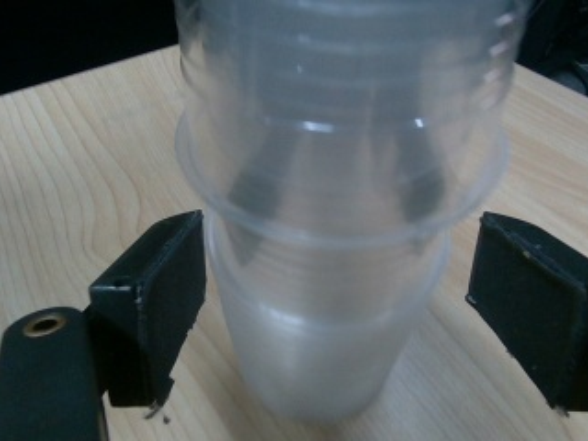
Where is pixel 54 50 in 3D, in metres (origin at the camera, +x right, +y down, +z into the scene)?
(-0.245, -0.174, 0.408)

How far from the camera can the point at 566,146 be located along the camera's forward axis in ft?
0.93

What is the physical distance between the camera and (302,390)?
14.2cm

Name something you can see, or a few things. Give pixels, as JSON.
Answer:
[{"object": "bottom cup", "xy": [324, 339]}]

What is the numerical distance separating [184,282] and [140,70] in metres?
0.31

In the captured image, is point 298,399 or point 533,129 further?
point 533,129

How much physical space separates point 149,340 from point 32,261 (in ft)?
0.60

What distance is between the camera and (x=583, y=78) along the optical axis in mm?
1446

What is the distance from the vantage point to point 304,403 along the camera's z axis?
0.15 m

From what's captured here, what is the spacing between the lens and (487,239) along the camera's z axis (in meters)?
0.09

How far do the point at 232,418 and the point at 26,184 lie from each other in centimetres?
19.8

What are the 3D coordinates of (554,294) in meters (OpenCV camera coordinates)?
(0.048, 0.014, 0.073)

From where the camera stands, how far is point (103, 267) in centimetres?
21.1

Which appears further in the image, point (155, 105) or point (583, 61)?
point (583, 61)

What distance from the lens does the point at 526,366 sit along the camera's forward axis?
8.2 cm

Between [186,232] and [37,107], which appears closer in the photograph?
[186,232]

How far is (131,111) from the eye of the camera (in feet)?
1.00

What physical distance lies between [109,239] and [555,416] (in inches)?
9.15
